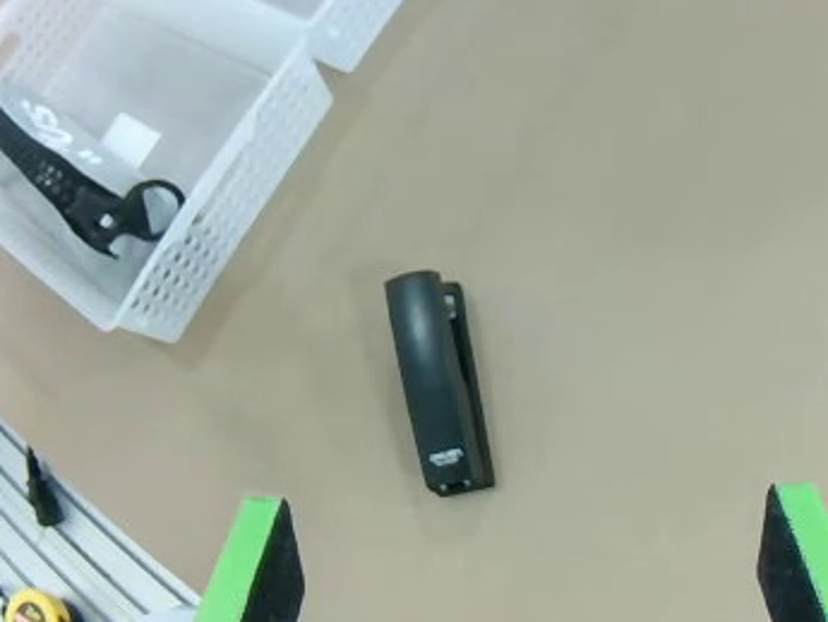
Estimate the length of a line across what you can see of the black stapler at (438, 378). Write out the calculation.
True size: about 11.6 cm
Opposite edges: (420, 273), (458, 493)
Size in pixels = sqrt((458 - 420)^2 + (493 - 273)^2) = 223 px
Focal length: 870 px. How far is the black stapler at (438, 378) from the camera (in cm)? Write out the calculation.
Distance = focal length * true size / size in pixels = 870 * 11.6 / 223 = 45.3 cm
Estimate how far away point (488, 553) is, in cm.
44.7
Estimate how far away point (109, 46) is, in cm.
63.5
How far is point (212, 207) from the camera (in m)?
0.499
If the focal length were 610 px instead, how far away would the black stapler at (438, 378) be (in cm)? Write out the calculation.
Distance = focal length * true size / size in pixels = 610 * 11.6 / 223 = 31.7 cm
